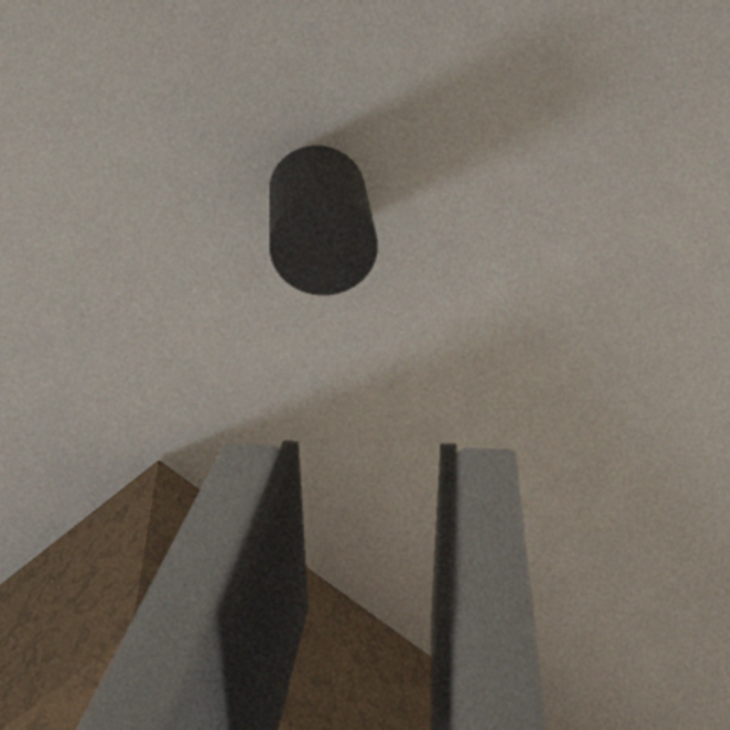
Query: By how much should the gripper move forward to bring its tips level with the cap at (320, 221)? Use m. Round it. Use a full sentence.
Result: Ignoring sideways offset, the cap at (320, 221) is ahead of the fingertips along the approach axis by 0.03 metres.
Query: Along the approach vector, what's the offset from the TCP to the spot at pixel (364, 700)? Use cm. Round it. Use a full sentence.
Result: To be level with the spot at pixel (364, 700), the gripper must still advance 5 centimetres.
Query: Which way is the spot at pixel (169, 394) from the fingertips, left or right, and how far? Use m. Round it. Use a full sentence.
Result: With respect to the gripper tips, the lateral displacement of the spot at pixel (169, 394) is 0.04 metres left.
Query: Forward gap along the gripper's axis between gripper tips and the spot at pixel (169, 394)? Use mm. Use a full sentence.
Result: The along-axis distance from the fingertips to the spot at pixel (169, 394) works out to 56 millimetres.
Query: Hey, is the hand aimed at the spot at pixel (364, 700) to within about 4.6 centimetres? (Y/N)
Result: N
